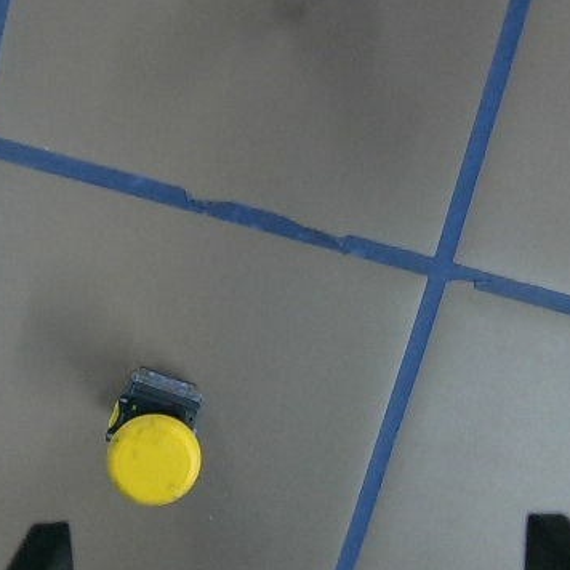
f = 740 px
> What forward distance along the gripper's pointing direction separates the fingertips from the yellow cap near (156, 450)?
About 14 cm.
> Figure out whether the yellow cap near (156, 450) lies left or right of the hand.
Left, I think.
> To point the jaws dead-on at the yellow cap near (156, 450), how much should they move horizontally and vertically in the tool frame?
You'd move 5 cm to the left and 3 cm down.
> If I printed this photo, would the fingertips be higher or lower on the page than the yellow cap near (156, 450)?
The fingertips are lower in the photo.
